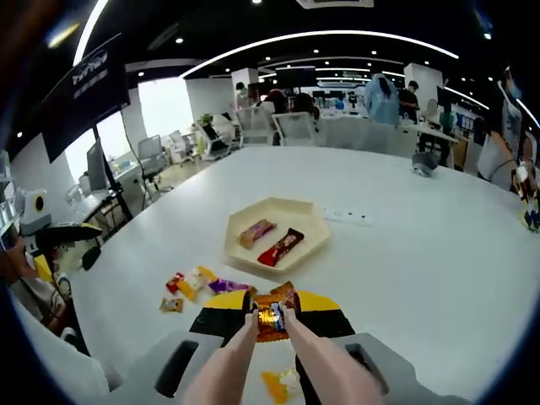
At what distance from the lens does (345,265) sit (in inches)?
11.21

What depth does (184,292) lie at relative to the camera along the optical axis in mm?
254

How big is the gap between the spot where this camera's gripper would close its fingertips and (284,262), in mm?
175

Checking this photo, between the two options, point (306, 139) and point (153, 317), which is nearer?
point (153, 317)

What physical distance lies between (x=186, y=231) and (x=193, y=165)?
384.3 cm

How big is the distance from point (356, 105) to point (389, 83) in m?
4.32

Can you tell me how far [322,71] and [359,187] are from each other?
701.3cm

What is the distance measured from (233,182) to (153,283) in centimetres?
44.6

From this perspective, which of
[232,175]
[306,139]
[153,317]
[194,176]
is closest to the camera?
[153,317]

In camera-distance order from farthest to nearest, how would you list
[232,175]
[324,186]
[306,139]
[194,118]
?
[194,118] → [306,139] → [232,175] → [324,186]

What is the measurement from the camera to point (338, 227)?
0.37 m

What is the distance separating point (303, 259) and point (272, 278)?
0.207 ft

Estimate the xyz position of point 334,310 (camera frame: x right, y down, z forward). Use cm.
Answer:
(3.1, 5.2, 7.7)

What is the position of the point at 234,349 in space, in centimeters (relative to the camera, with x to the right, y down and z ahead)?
(-1.4, 5.1, 4.9)

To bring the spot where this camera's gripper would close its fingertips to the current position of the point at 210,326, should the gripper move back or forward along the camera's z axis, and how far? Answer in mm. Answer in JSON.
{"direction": "back", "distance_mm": 66}

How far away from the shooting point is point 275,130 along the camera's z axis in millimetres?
2050

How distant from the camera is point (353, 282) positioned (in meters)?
0.25

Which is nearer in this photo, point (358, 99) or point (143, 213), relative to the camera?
point (143, 213)

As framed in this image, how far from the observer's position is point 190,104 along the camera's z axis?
446.7 centimetres

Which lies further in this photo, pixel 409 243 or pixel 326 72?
pixel 326 72

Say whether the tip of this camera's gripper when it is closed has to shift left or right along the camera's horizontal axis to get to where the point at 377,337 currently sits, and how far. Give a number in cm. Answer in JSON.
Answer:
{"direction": "right", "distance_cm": 13.1}

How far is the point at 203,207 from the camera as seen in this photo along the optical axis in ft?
1.68

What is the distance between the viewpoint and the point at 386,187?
484mm

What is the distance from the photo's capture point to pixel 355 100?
16.509ft

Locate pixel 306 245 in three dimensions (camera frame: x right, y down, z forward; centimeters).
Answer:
(6.2, 6.9, 32.4)

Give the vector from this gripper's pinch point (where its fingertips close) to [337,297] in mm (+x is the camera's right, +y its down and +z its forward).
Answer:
(87, 80, 108)

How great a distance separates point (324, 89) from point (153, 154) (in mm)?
6255
